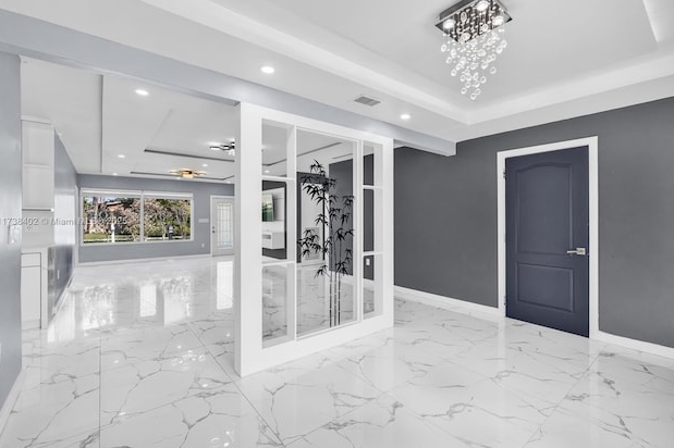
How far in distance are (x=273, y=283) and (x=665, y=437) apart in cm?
592

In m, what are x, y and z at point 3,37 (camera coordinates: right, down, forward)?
(-1.94, -1.09, 1.85)

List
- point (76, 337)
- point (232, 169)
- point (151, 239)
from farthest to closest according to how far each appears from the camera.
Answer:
point (151, 239)
point (232, 169)
point (76, 337)

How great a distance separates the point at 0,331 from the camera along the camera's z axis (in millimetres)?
2159

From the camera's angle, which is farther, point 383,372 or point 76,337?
point 76,337

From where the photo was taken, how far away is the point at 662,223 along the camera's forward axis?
3250 mm

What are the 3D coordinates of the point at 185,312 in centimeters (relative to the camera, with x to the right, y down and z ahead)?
(-220, 129, 463)

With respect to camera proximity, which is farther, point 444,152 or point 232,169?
point 232,169

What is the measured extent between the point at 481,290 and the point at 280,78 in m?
4.01

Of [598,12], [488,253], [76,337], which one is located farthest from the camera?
[488,253]

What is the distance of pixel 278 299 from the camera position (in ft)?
17.9

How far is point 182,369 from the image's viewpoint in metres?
2.91

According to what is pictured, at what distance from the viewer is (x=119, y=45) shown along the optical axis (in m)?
2.19

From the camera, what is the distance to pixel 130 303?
5.07m

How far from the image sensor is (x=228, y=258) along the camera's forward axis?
35.1 feet

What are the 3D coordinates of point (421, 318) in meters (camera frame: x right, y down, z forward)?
(1.19, 1.32, 4.48)

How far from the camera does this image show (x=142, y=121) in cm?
413

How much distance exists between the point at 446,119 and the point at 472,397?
2987mm

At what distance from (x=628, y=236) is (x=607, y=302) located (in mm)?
776

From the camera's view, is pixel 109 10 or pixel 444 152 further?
pixel 444 152

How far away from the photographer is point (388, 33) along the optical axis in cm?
244

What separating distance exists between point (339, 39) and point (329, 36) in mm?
88

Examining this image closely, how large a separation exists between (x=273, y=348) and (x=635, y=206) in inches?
159
